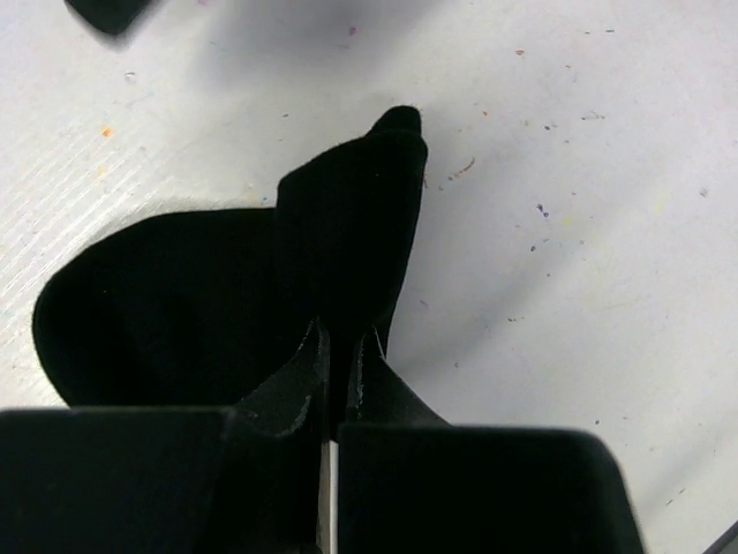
(1) is the surface at [249, 369] closer than 0.4 meters to the camera
Write 1 for yes and 0 for no.
Solution: 1
(2) Between the surface at [499, 317] and the surface at [170, 192], what's the distance?
Solution: 0.139 meters
(3) What's the z-distance of the surface at [38, 395] from the camera?
Solution: 0.167 meters
(4) Say which is nearer to the lens: the surface at [394, 232] or the surface at [587, 88].
Solution: the surface at [394, 232]
(5) So how far away from us is the surface at [170, 192] in this picture?
Solution: 0.166 meters
(6) Taking 0.1 meters as the threshold, is the surface at [499, 317] beyond it from the camera? Write 1 for yes and 0 for no.
Solution: 1
